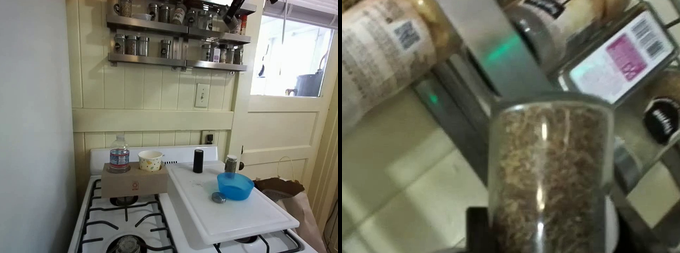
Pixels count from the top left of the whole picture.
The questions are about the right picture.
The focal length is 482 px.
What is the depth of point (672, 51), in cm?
29.5
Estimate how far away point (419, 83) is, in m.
0.287
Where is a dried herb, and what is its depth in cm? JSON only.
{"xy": [551, 211], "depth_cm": 14.9}
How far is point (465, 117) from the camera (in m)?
0.297
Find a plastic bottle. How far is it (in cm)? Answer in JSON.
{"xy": [572, 5], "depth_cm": 27.6}
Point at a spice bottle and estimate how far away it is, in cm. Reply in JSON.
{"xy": [551, 178], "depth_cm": 14.9}
